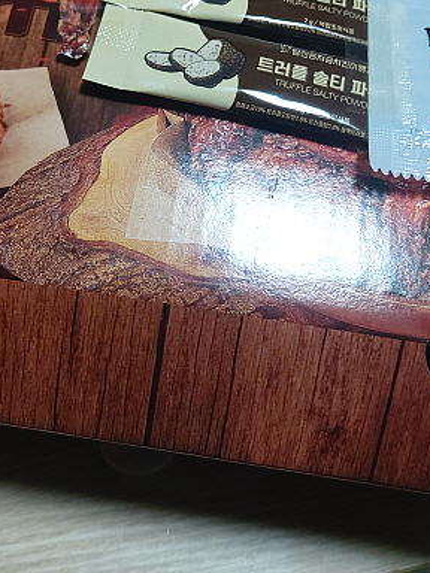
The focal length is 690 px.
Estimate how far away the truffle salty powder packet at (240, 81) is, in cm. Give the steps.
Edges: (93, 42), (366, 101)
Actual size ≈ 7.3 cm
Size in pixels = √((366 - 93)² + (101 - 42)²) = 279 px
Depth = focal length × actual size / size in pixels = 690 × 7.3 / 279 = 18.1 cm
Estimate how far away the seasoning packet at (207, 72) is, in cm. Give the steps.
Edges: (93, 42), (366, 101)
Actual size ≈ 7.3 cm
Size in pixels = √((366 - 93)² + (101 - 42)²) = 279 px
Depth = focal length × actual size / size in pixels = 690 × 7.3 / 279 = 18.1 cm
